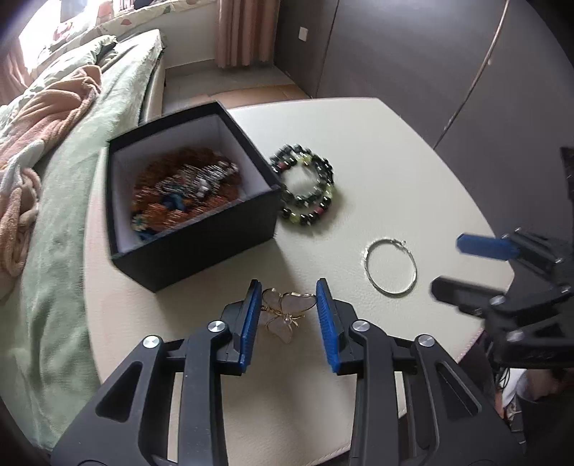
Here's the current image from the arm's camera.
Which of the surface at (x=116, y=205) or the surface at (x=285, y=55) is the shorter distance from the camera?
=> The surface at (x=116, y=205)
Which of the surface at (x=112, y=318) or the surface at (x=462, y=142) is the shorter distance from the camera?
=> The surface at (x=112, y=318)
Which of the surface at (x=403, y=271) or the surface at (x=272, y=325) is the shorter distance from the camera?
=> The surface at (x=272, y=325)
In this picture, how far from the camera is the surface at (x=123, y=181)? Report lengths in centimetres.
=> 14.7 cm
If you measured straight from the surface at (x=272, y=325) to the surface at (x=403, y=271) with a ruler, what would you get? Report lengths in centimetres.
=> 11.9 cm
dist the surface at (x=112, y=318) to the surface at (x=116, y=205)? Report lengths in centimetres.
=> 8.5 cm
